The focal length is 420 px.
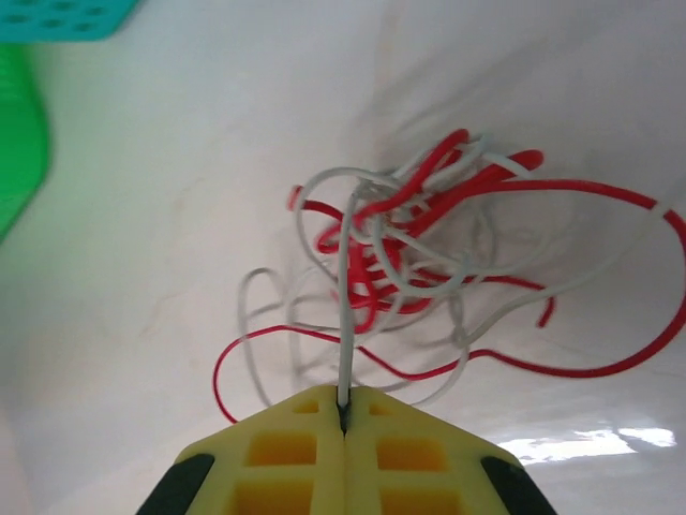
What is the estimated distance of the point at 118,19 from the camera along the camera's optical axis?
18.7 cm

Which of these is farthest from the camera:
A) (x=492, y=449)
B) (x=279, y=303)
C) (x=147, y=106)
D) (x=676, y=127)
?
(x=147, y=106)

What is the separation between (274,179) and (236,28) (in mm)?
60

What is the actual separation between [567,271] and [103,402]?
0.27 meters

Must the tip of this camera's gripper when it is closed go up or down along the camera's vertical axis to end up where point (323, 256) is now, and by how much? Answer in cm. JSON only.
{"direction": "up", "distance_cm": 3.4}

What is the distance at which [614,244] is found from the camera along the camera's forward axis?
0.10 metres

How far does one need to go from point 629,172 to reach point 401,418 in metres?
0.08

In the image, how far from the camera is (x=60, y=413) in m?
0.29

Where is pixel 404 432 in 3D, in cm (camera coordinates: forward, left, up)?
(7.1, -1.1, -3.0)

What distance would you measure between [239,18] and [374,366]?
0.457ft

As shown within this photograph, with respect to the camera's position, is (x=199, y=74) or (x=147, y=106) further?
(x=147, y=106)

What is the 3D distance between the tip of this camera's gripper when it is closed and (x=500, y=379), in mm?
55

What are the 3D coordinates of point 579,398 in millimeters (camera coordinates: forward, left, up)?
(114, -65, -38)

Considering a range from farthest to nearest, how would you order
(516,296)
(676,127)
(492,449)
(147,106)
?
1. (147,106)
2. (516,296)
3. (676,127)
4. (492,449)

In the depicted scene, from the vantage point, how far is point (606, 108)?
0.10 m

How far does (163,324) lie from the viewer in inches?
8.40

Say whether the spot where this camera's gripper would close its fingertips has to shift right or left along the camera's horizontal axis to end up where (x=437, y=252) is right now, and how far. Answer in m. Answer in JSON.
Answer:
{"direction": "right", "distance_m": 0.026}

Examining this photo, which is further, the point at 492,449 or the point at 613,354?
the point at 613,354

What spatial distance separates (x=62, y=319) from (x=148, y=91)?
0.554ft

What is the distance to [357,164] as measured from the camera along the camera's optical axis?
14.1cm

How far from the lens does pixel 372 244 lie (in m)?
0.12

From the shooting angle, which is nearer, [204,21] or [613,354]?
[613,354]

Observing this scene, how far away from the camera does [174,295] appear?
0.20 metres

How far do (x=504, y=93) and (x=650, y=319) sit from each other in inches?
2.69

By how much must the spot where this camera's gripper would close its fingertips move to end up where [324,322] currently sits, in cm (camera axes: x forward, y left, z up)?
(6.4, 0.8, 0.9)

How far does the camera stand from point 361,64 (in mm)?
135

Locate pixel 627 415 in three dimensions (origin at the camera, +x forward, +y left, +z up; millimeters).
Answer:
(108, -74, -41)
